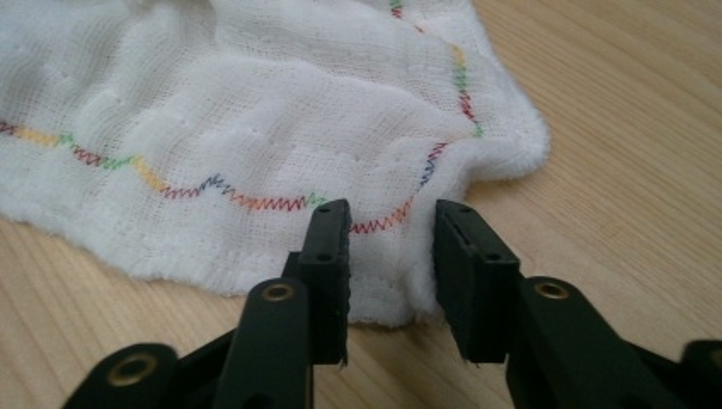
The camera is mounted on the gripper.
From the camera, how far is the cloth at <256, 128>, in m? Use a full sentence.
The cloth at <256, 128> lies at roughly 0.112 meters from the camera.
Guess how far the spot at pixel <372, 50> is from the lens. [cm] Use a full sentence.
The spot at pixel <372, 50> lies at roughly 14.0 centimeters from the camera.
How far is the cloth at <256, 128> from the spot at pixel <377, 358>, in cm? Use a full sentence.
Measured in 3D, the distance from the cloth at <256, 128> to the spot at pixel <377, 358> is 7.6 centimeters.
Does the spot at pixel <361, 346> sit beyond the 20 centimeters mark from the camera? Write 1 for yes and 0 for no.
0
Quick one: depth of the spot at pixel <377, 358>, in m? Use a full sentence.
From the viewpoint of this photo, the spot at pixel <377, 358> is 0.103 meters away.
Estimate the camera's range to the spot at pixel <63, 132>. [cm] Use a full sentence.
Seen from the camera, the spot at pixel <63, 132> lies at a depth of 12.1 centimeters.
